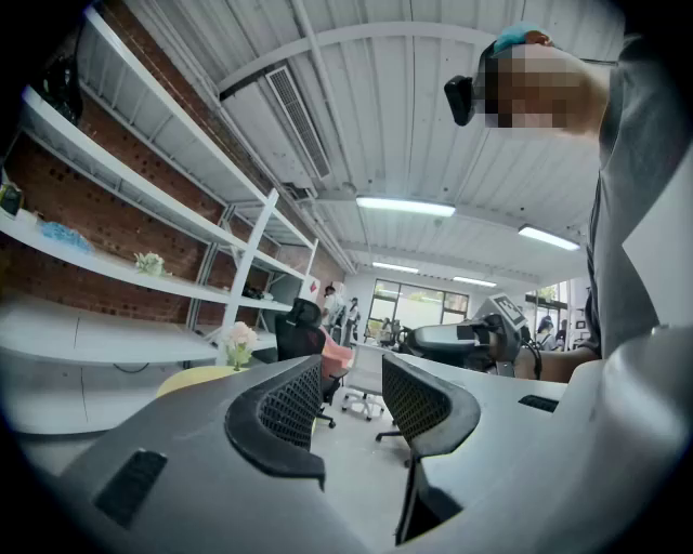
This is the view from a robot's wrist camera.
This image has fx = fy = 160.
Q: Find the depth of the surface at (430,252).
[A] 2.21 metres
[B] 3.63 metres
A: [B]
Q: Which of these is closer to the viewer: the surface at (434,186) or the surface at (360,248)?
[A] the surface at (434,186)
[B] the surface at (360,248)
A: [A]
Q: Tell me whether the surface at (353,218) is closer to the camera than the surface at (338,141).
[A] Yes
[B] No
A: [B]
